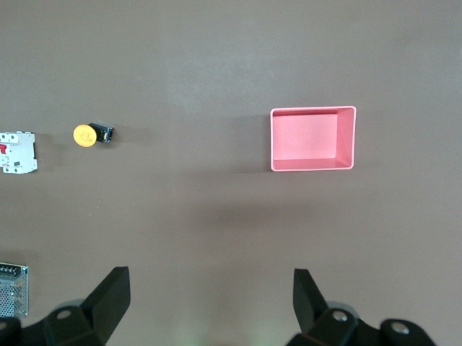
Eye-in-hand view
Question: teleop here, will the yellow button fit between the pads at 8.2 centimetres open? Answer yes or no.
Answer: yes

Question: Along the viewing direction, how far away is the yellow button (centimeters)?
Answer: 47.9 centimetres

